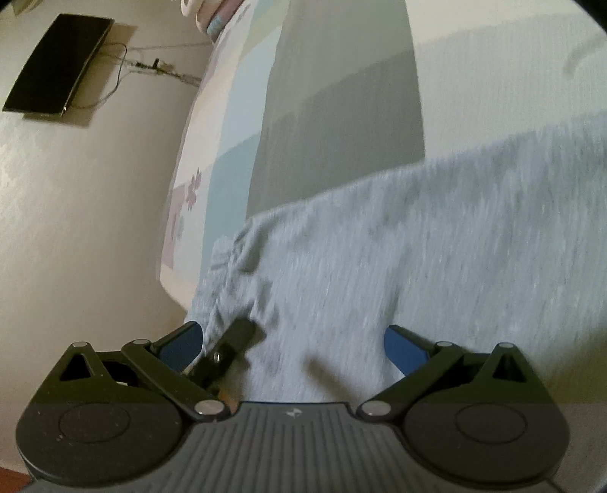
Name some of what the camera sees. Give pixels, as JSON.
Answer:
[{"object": "wall screen", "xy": [57, 65]}]

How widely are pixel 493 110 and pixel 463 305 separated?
0.104 metres

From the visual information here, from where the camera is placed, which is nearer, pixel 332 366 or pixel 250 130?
pixel 332 366

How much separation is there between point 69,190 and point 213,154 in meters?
1.147

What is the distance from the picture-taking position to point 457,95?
123mm

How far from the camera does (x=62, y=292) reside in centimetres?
108.2

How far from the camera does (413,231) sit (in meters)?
0.141

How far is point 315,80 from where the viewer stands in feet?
0.805

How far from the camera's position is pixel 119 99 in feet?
3.761

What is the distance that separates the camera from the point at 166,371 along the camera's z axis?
71 millimetres

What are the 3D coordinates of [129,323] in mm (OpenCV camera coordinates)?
(-889, 332, 1299)

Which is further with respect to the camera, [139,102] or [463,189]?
[139,102]

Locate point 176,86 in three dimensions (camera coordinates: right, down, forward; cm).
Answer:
(-69.8, -102.7, 131.7)

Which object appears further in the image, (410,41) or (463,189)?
(410,41)

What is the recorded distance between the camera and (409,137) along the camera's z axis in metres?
0.152

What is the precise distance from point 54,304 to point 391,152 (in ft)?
5.279

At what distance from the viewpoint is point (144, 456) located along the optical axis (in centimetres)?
3.7

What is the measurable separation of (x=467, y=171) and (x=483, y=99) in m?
0.049
